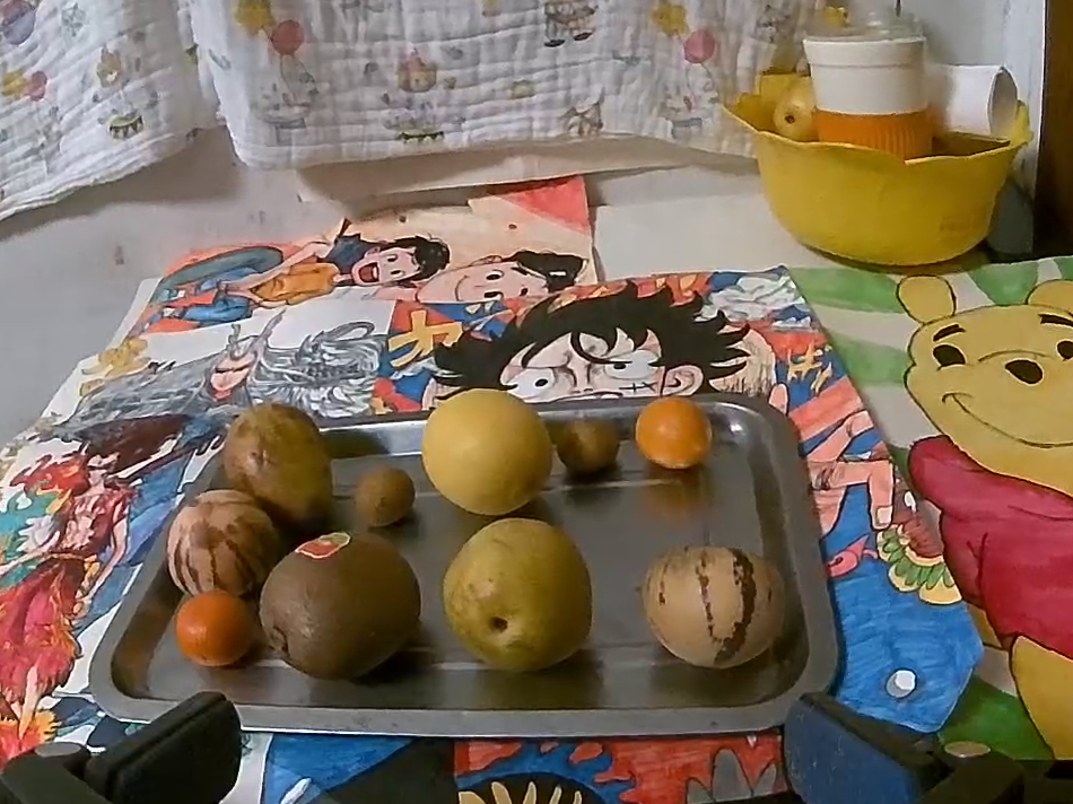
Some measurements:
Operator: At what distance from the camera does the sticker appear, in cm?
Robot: 31.7
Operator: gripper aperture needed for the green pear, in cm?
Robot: 5.3
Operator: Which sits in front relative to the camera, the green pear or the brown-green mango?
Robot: green pear
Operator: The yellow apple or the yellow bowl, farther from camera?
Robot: yellow bowl
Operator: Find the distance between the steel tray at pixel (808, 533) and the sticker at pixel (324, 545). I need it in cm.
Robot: 19.2
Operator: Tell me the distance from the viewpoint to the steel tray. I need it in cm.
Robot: 32.9
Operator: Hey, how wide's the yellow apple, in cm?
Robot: 6.1
